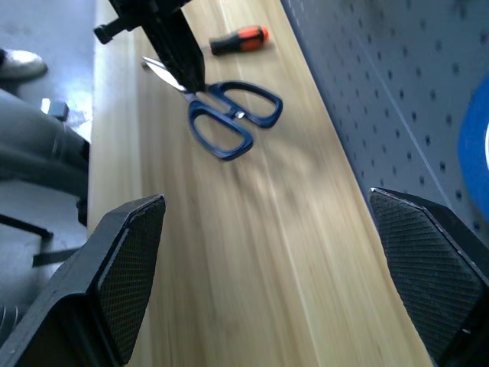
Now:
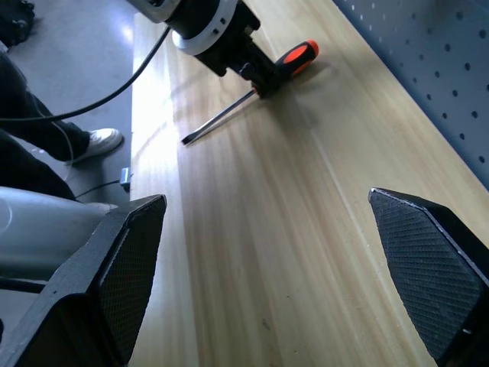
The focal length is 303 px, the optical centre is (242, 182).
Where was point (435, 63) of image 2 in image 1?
[329, 57]
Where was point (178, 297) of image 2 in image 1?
[130, 176]
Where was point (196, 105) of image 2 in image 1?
hidden
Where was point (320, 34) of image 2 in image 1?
[263, 15]
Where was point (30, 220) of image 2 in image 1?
out of view
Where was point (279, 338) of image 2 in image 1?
[200, 205]
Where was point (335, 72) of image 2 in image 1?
[267, 46]
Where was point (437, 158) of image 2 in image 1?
[317, 117]
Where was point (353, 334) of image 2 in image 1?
[246, 206]
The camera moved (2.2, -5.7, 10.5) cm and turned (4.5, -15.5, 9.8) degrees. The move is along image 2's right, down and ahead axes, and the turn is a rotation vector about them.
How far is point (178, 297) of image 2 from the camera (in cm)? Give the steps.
In image 1: (130, 176)
Lens distortion: small
Corrected for the turn = (130, 176) rotated by (-4.5, 15.5, -9.8) degrees = (219, 211)
Parallax in y = 211 - 297 = -86 px
Pixels from centre = 211 - 182 = 29 px
Depth = (focal length * move down - pixels from centre * move ahead) / parallax = (303 * (-5.7) - 29 * 10.5) / (-86) = (-1727.1 - 304.5) / (-86) = -2031.6 / (-86) = 23.6 cm
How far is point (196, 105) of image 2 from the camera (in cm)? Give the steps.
In image 1: hidden, so can't triangulate
Depth: about 34.6 cm
